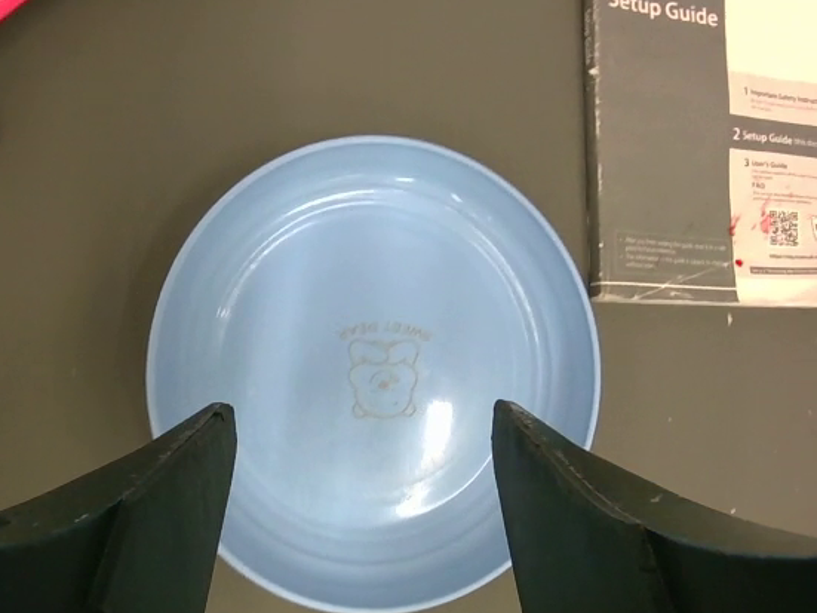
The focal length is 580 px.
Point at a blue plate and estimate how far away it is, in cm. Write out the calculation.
Location: (371, 290)
Edge pixels: (239, 571), (496, 175)
Size in pixels = sqrt((496 - 239)^2 + (571 - 175)^2) = 472 px
Actual size ≈ 19.7 cm
Distance = focal length * actual size / size in pixels = 580 * 19.7 / 472 = 24.2 cm
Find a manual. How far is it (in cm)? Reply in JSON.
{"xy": [708, 73], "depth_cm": 31.6}
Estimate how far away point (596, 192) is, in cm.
29.7
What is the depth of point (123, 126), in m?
0.245
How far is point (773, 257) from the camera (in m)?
0.319
